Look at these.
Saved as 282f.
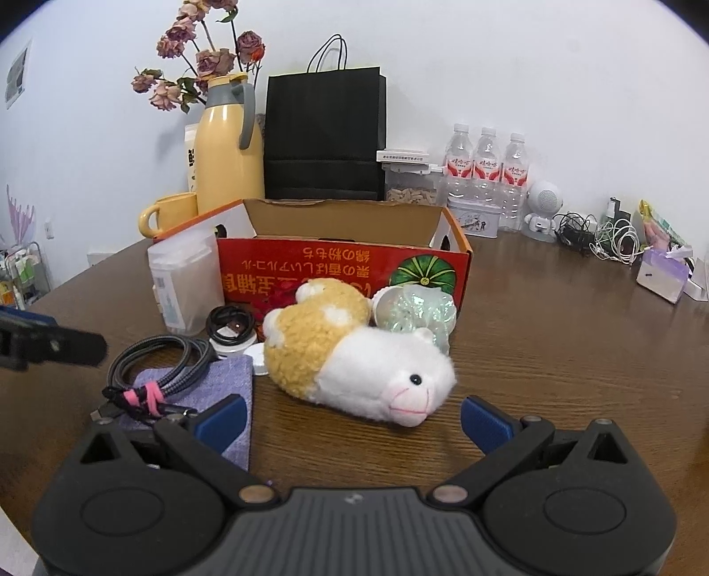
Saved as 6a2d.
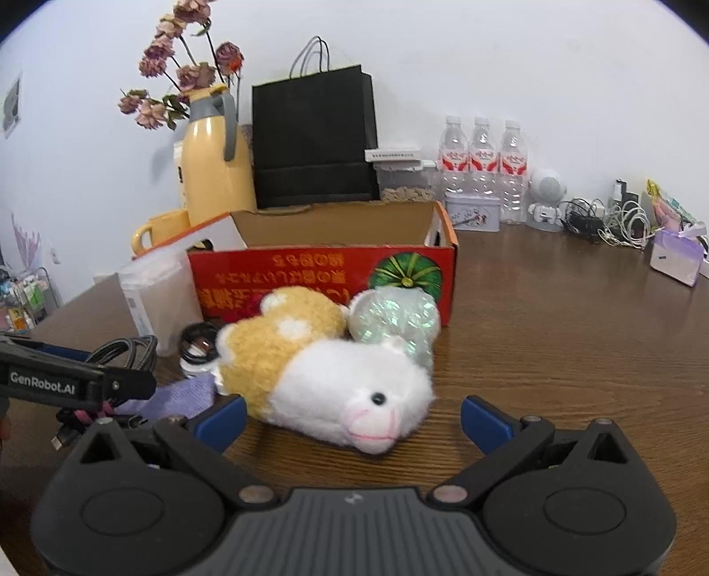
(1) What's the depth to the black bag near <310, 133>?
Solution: Around 578 mm
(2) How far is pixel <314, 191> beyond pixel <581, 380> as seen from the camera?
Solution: Around 432 mm
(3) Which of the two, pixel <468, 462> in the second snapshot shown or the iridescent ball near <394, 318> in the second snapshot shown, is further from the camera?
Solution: The iridescent ball near <394, 318> in the second snapshot shown
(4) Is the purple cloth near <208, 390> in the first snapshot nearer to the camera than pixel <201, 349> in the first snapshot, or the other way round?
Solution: The purple cloth near <208, 390> in the first snapshot
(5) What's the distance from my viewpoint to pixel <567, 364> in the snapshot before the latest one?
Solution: Around 250 mm
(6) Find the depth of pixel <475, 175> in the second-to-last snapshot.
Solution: Around 623 mm
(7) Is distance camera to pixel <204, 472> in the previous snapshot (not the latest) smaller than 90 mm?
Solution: Yes
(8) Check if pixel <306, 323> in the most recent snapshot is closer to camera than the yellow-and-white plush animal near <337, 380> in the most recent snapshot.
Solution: No
